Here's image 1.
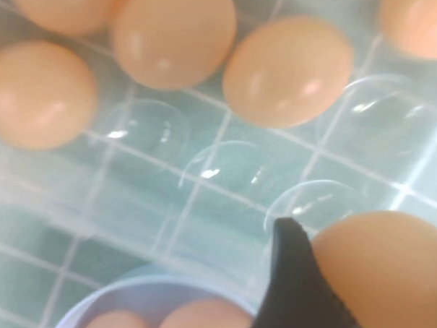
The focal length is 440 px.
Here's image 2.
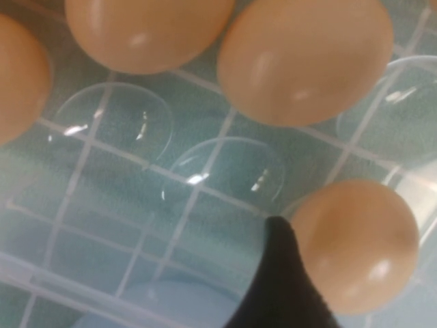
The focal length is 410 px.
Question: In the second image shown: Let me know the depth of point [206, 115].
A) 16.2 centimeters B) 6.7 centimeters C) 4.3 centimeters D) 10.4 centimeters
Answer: A) 16.2 centimeters

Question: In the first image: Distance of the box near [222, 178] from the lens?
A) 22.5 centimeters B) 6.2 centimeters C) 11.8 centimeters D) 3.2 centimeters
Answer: A) 22.5 centimeters

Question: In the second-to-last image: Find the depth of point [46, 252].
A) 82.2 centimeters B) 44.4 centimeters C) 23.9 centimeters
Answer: C) 23.9 centimeters

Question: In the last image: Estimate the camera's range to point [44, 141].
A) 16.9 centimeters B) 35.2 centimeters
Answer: A) 16.9 centimeters

